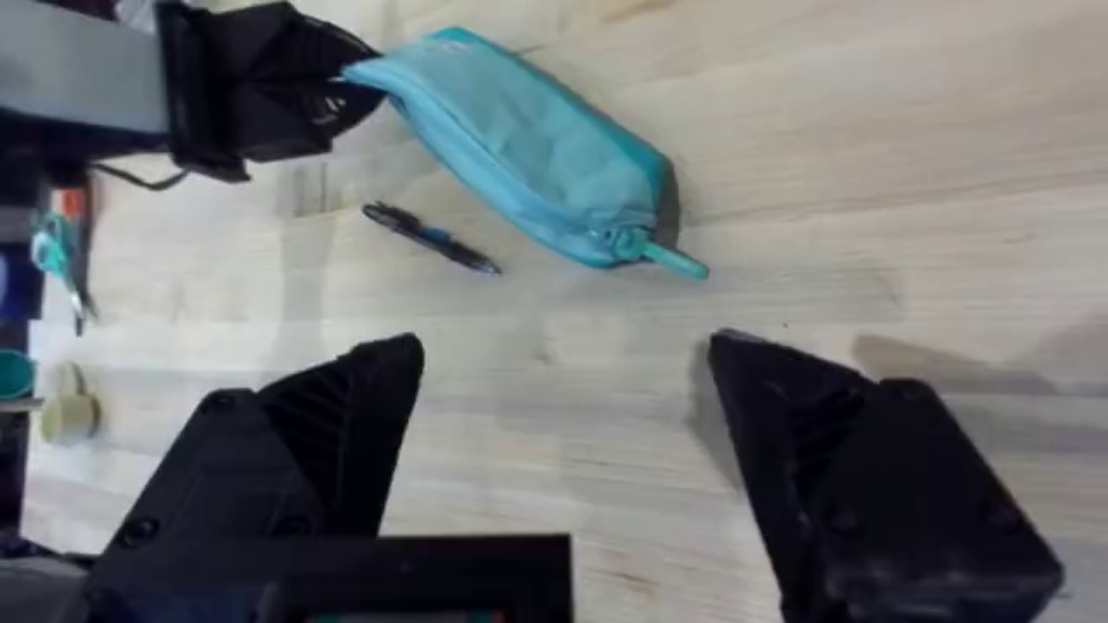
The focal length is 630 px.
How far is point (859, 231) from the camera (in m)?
0.311
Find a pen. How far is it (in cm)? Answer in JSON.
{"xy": [386, 215], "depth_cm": 48.5}
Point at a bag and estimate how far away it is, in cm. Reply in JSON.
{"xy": [566, 173], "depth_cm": 33.0}
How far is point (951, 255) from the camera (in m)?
0.288
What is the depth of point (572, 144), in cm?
34.6
